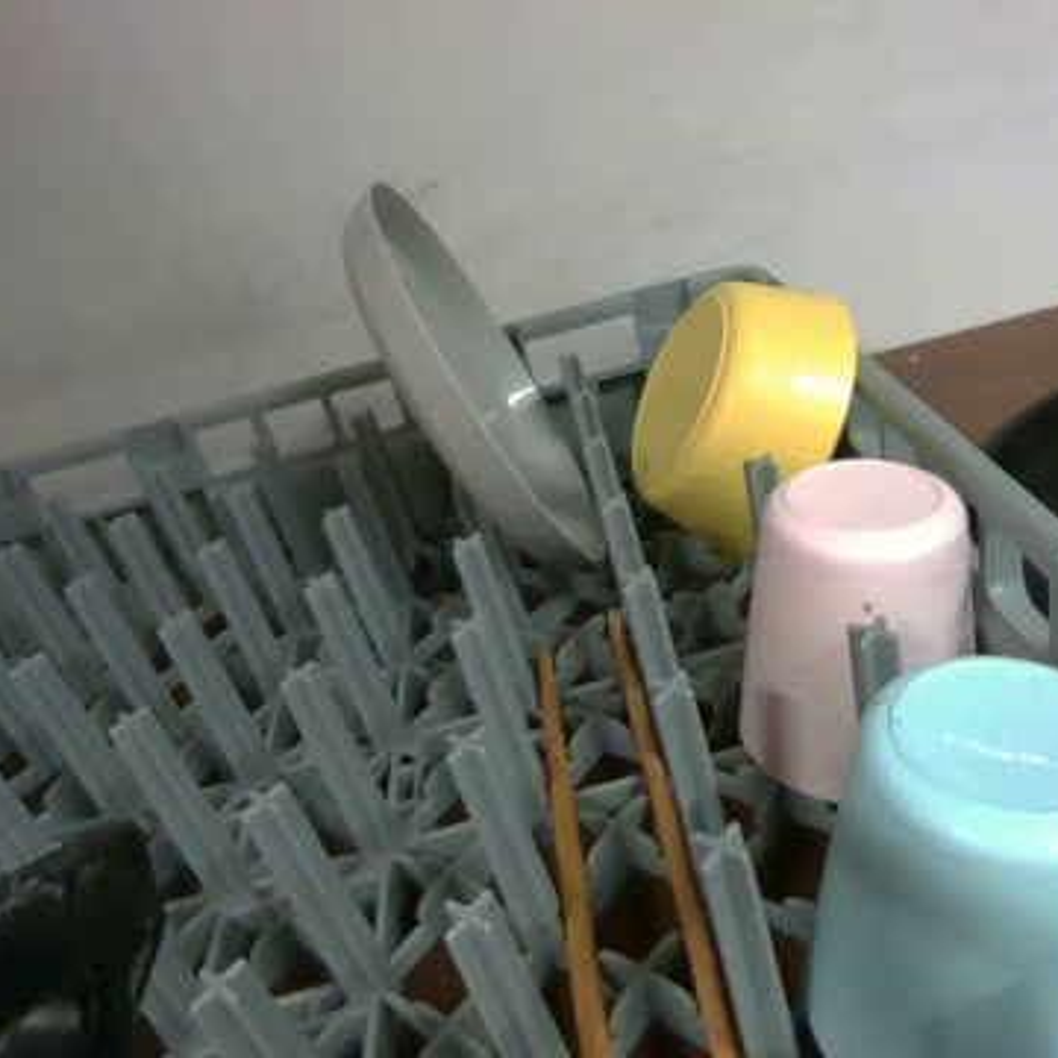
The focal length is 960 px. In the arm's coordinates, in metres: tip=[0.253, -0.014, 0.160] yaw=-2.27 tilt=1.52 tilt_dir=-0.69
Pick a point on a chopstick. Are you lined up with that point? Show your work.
Chopstick: pixel (583, 953)
Where the gripper would land if lowered vertically: below the image
Offset right in the image ≈ -0.044 m
Offset up in the image ≈ 0.103 m
Image right, in the arm's axes = (cos(yaw), sin(yaw)) = (cos(-2.27), sin(-2.27)) = (-0.644, -0.765)
Image up, in the arm's axes = (-sin(yaw), cos(yaw)) = (0.765, -0.644)
Move = offset right × image right + offset up × image up = -0.044 × (-0.644, -0.765) + 0.103 × (0.765, -0.644) = (0.107, -0.033) m
New position = tip + move = (0.253, -0.014) + (0.107, -0.033) = (0.360, -0.047) m
Distance to move = √(0.107² + (-0.033)²) = 0.112 m
Lined up (within 0.02 m)? 0.112 ≥ 0.02, so no
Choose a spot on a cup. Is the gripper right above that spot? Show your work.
Cup: pixel (865, 556)
Where the gripper would land if lowered vertically: below the image
Offset right in the image ≈ 0.051 m
Offset up in the image ≈ 0.150 m
Image right, in the arm's axes = (cos(yaw), sin(yaw)) = (cos(-2.27), sin(-2.27)) = (-0.644, -0.765)
Image up, in the arm's axes = (-sin(yaw), cos(yaw)) = (0.765, -0.644)
Move = offset right × image right + offset up × image up = 0.051 × (-0.644, -0.765) + 0.150 × (0.765, -0.644) = (0.082, -0.136) m
New position = tip + move = (0.253, -0.014) + (0.082, -0.136) = (0.335, -0.150) m
Distance to move = √(0.082² + (-0.136)²) = 0.159 m
Lined up (within 0.02 m)? 0.159 ≥ 0.02, so no
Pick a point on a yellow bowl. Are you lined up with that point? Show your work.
Yellow bowl: pixel (753, 368)
Where the gripper would land if lowered vertically: below the image
Offset right in the image ≈ 0.037 m
Offset up in the image ≈ 0.271 m
Image right, in the arm's axes = (cos(yaw), sin(yaw)) = (cos(-2.27), sin(-2.27)) = (-0.644, -0.765)
Image up, in the arm's axes = (-sin(yaw), cos(yaw)) = (0.765, -0.644)
Move = offset right × image right + offset up × image up = 0.037 × (-0.644, -0.765) + 0.271 × (0.765, -0.644) = (0.183, -0.203) m
New position = tip + move = (0.253, -0.014) + (0.183, -0.203) = (0.436, -0.217) m
Distance to move = √(0.183² + (-0.203)²) = 0.273 m
Lined up (within 0.02 m)? 0.273 ≥ 0.02, so no
